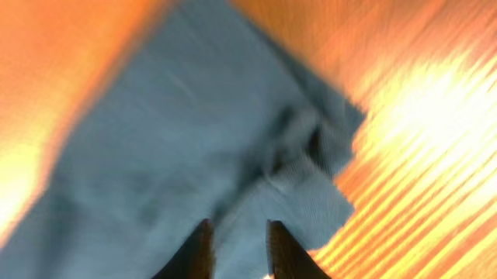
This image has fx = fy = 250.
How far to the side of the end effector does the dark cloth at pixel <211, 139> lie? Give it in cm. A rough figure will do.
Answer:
2 cm left or so.
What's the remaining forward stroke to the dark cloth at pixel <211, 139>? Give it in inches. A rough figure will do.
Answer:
3 in or so.
